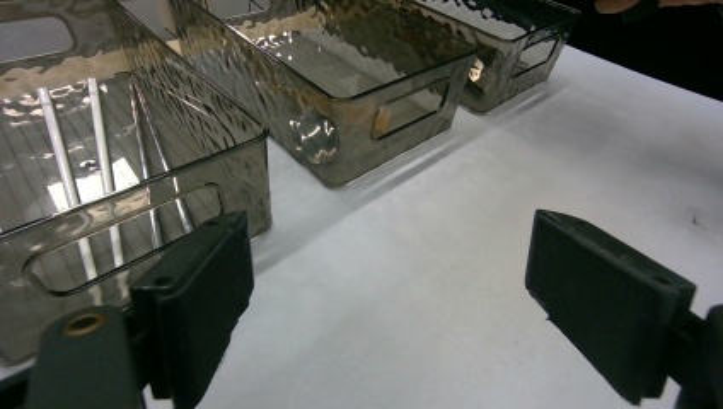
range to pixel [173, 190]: 17 centimeters
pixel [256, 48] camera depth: 26 centimeters
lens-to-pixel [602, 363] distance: 7 centimeters
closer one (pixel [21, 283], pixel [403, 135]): Pixel [21, 283]
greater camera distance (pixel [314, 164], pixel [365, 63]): Pixel [365, 63]
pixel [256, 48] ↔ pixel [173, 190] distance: 14 centimeters
